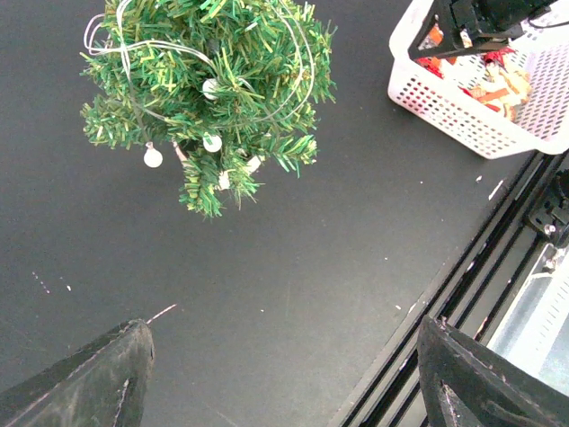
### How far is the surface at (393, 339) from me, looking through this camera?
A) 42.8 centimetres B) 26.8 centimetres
A) 42.8 centimetres

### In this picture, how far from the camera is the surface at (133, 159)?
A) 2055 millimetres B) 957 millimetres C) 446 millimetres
C) 446 millimetres

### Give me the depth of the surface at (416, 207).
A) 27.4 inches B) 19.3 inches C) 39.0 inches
B) 19.3 inches

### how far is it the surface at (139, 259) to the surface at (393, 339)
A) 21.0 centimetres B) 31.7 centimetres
B) 31.7 centimetres

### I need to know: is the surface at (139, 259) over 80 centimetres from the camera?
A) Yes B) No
B) No

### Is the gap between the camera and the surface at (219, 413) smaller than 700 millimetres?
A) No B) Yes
B) Yes

